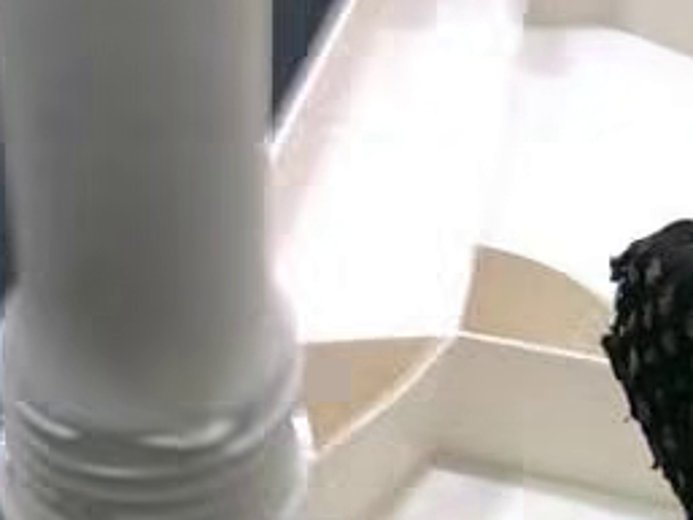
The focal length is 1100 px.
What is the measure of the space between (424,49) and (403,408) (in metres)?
0.156

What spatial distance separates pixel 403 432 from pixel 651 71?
0.604ft

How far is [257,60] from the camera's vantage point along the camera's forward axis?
0.444ft

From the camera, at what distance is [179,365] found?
0.473ft

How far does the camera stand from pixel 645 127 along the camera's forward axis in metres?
0.319

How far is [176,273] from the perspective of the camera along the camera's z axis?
0.139 m

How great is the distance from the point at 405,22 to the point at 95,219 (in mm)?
226

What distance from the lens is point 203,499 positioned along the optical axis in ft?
0.502

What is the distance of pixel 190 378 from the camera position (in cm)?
14.6

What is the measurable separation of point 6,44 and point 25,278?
0.035 meters

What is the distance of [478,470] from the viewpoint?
218 millimetres

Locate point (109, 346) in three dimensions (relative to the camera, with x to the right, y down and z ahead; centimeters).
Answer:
(-3.1, 1.1, 14.0)

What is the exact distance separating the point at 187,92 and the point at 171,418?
0.150 feet

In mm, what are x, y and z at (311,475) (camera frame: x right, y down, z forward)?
(-6, 35, 180)

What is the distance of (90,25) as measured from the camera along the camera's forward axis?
120 mm

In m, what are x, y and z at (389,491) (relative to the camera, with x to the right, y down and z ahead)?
(0.007, 0.043, 0.210)

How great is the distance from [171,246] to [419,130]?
0.549ft

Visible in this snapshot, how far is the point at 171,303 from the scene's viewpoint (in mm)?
140
